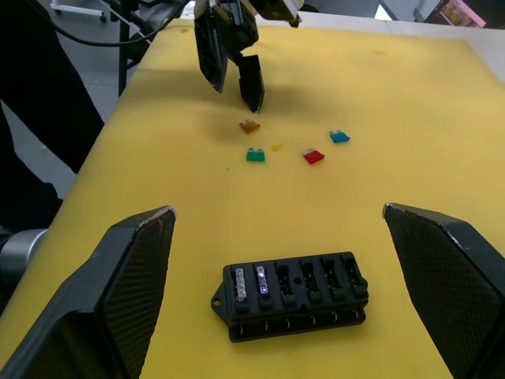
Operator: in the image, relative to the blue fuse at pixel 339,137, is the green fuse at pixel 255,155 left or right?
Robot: Left
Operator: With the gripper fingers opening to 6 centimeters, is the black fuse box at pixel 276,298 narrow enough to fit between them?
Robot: Yes
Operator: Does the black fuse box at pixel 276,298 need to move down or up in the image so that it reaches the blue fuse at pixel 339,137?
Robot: Up
